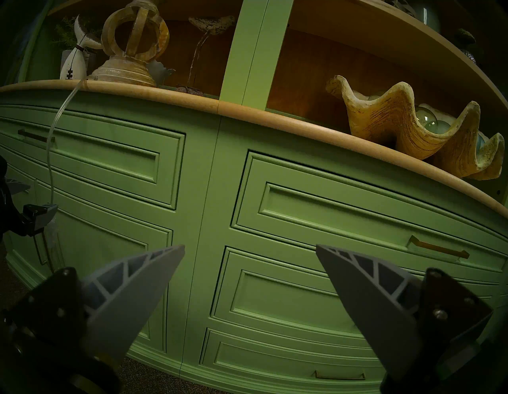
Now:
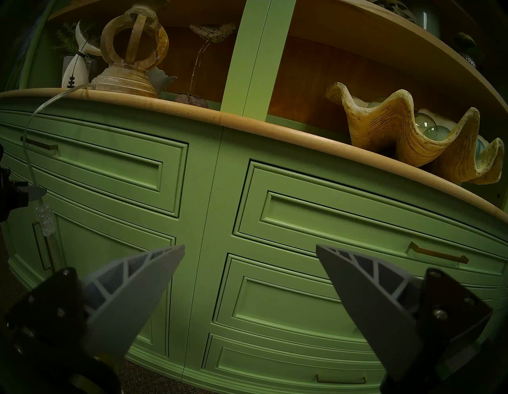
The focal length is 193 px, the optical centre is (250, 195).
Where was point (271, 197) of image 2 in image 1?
[270, 189]
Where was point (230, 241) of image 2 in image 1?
[228, 234]
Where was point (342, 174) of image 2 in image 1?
[341, 165]
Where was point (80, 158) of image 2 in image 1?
[77, 150]
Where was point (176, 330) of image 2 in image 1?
[173, 325]
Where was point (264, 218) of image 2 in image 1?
[262, 210]
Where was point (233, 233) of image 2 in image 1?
[231, 225]
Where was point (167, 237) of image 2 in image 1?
[164, 229]
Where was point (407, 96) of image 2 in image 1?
[408, 89]
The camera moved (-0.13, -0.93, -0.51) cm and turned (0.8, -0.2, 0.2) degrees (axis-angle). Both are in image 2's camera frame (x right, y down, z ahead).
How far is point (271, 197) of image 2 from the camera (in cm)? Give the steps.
Same point in image 1: (270, 189)
Lens distortion: small
With the camera's turn undone = (270, 189) rotated by (-0.8, 0.2, -0.2) degrees = (271, 192)
Shift in y = 192 - 197 = -5 px, too small to triangulate
Depth ~ 31.5 cm
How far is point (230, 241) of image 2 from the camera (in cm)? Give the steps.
Same point in image 1: (228, 234)
Lens distortion: small
With the camera's turn undone = (228, 234) rotated by (-0.8, 0.2, -0.2) degrees = (229, 237)
Shift in y = 237 - 241 = -4 px, too small to triangulate
Depth ~ 34.7 cm
